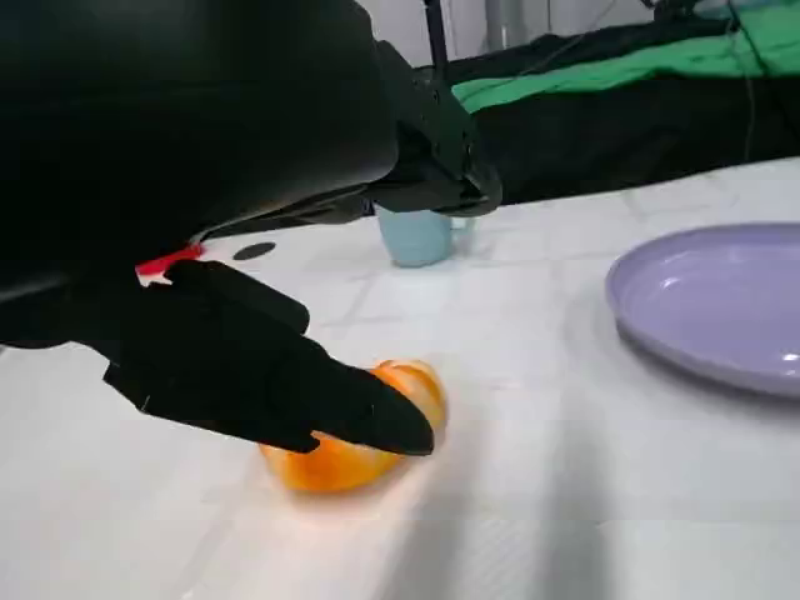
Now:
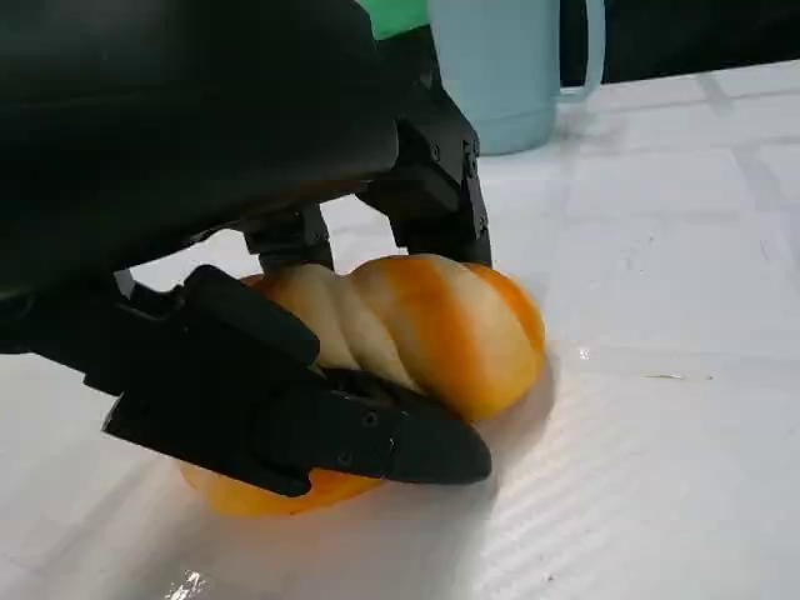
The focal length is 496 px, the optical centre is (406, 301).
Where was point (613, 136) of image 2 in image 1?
[485, 253]
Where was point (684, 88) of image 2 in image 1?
[531, 214]
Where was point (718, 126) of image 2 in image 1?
[544, 247]
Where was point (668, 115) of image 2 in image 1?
[518, 237]
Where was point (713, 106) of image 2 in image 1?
[544, 231]
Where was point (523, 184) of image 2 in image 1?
[431, 289]
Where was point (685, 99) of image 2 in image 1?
[530, 224]
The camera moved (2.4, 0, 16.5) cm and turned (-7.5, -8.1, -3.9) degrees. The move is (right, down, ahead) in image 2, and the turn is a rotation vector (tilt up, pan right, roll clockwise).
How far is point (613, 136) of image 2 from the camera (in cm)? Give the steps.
In image 1: (485, 253)
Lens distortion: small
Without the rotation = (485, 253) rotated by (7.5, 8.1, 3.9) degrees = (567, 192)
Disparity in y = 192 - 136 = 56 px
Pixels from centre = 192 - 301 = -109 px
Depth = (focal length × move down - pixels from centre × move ahead) / disparity = (496 × 0 - (-109) × 16.5) / 56 = (0 - (-1798.5)) / 56 = 1798.5 / 56 = 32.1 cm
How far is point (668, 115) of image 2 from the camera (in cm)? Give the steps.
In image 1: (518, 237)
Lens distortion: small
Without the rotation = (518, 237) rotated by (7.5, 8.1, 3.9) degrees = (605, 176)
Disparity in x = 605 - 668 = -63 px
Pixels from centre = 605 - 406 = 199 px
Depth = (focal length × move right - pixels from centre × move ahead) / disparity = (496 × 2.4 - 199 × 16.5) / (-63) = (1190.4 - 3283.5) / (-63) = -2093.1 / (-63) = 33.2 cm
